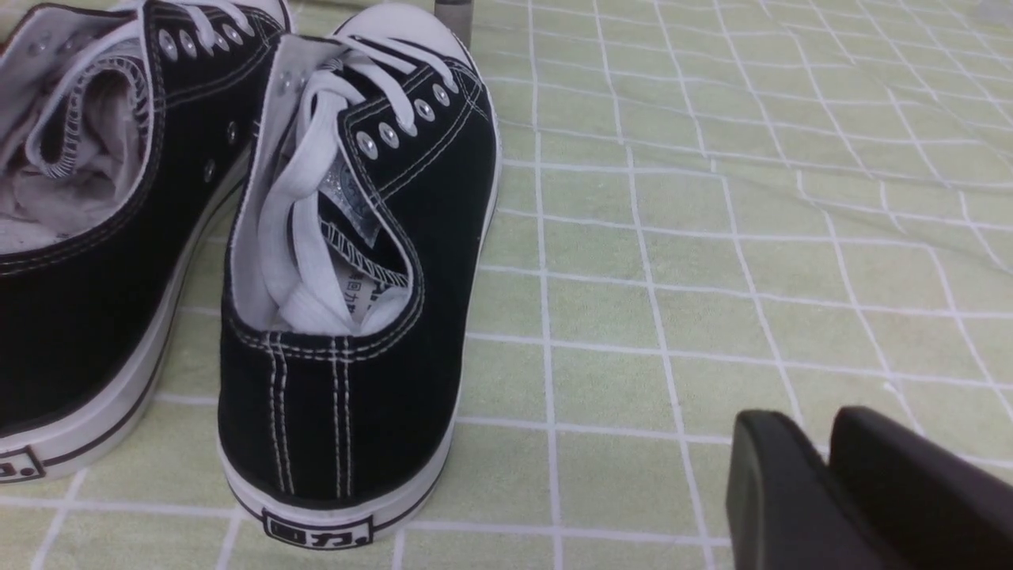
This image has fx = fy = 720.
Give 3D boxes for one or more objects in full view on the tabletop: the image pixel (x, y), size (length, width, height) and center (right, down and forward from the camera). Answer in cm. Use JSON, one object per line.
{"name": "black canvas sneaker", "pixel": [366, 207], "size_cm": [24.0, 7.2, 8.3], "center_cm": [-4.2, -3.3, 26.6]}

